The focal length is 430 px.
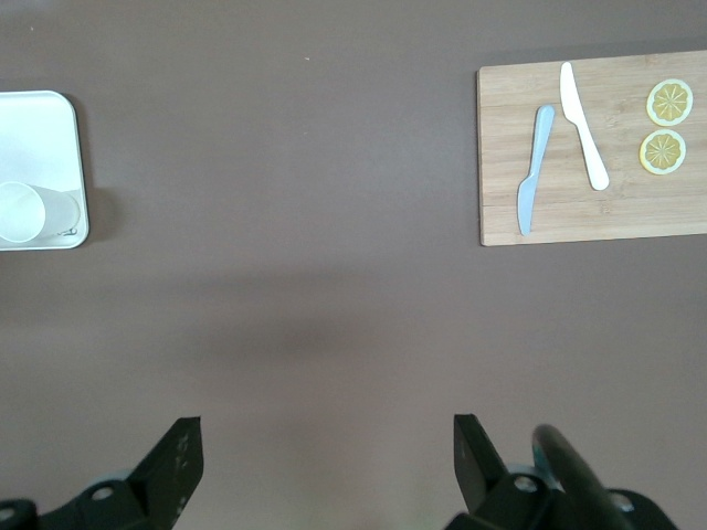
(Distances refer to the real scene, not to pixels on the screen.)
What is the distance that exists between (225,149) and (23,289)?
0.379 metres

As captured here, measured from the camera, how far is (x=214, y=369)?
0.642 meters

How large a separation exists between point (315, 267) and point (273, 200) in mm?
113

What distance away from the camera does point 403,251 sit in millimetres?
610

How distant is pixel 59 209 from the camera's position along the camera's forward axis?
58.2 centimetres

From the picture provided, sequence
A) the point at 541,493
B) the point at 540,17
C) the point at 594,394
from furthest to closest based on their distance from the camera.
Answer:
the point at 594,394 → the point at 540,17 → the point at 541,493

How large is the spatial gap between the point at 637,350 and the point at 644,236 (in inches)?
6.54

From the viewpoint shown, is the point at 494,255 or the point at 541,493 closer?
the point at 541,493

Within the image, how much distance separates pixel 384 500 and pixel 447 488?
0.325 ft

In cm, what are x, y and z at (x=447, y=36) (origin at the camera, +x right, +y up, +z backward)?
(12.3, 30.9, -57.1)

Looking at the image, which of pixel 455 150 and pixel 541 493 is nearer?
pixel 541 493

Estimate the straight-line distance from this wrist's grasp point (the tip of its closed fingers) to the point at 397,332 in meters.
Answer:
0.468

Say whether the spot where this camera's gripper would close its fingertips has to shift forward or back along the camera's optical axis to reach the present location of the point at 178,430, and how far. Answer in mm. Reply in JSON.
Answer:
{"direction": "back", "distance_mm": 28}

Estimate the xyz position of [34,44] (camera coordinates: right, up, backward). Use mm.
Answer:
(-449, 310, -593)

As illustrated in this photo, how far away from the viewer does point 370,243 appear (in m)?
0.610

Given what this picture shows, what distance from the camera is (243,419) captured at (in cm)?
65.0

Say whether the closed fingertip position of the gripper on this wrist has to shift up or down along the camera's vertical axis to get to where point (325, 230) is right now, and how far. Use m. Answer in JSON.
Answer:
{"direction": "up", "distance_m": 0.112}

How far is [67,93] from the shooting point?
599 mm

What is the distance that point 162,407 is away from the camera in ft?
2.143

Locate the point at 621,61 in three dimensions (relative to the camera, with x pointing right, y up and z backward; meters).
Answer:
(0.349, 0.271, -0.558)

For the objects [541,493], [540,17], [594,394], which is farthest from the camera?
[594,394]

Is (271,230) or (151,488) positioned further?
(271,230)

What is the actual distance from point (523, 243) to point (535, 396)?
231 mm

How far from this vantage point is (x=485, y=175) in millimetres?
583

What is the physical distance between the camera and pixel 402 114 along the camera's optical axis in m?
0.586

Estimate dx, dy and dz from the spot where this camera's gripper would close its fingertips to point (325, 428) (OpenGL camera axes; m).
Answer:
(-0.036, -0.187, -0.484)
